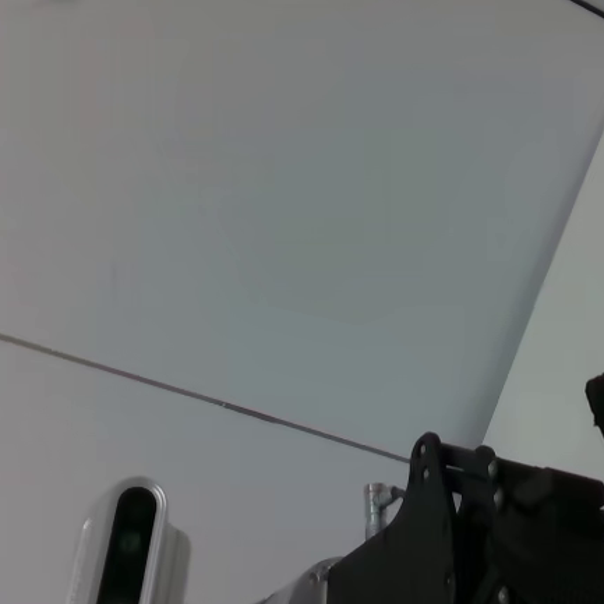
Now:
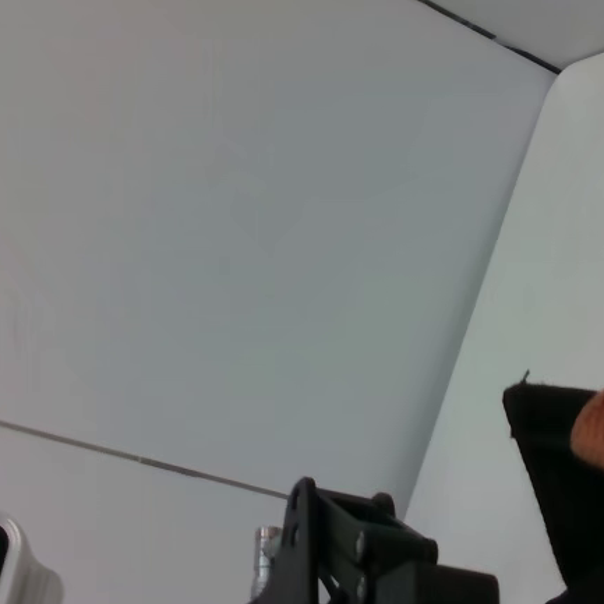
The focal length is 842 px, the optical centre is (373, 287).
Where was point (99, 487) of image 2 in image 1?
[187, 429]
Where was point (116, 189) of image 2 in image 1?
[207, 149]
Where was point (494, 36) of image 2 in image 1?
[580, 1]
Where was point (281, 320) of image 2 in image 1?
[358, 278]
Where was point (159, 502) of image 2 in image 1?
[241, 445]
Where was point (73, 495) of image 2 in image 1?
[163, 435]
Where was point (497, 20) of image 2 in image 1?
out of view
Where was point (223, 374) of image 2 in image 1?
[302, 328]
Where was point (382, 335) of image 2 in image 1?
[455, 296]
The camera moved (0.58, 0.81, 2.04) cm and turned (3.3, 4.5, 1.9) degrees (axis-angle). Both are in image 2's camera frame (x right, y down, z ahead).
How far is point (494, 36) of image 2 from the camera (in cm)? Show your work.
In image 1: (580, 1)
Lens distortion: small
With the camera's turn undone = (580, 1) rotated by (-3.3, -4.5, -1.9) degrees = (500, 53)
Shift in y = 53 - 36 = 17 px
Pixels from centre = 53 - 287 = -234 px
Depth = (focal length * move down - pixels from centre * move ahead) / shift = (842 * 0.81 - (-234) * 2.04) / 17 = (682.02 - (-477.36)) / 17 = 1159.38 / 17 = 68.2 cm
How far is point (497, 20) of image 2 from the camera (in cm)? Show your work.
In image 1: out of view, so can't triangulate
Depth by eye: about 63.7 cm
